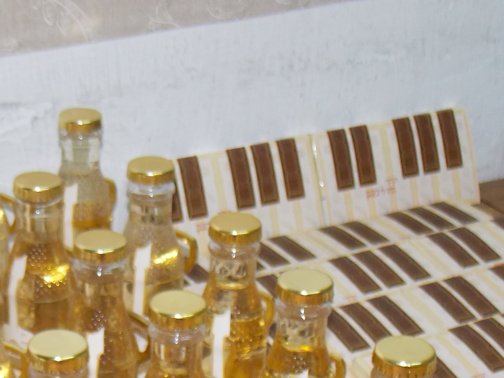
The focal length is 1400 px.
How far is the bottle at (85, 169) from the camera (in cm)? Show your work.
Opposite edges: (80, 107), (90, 229)
Real span ≈ 8.3 cm
Span in the image = sqrt((90 - 80)^2 + (229 - 107)^2) = 122 px
Depth = focal length * real span / span in the image = 1400 * 8.3 / 122 = 95.2 cm
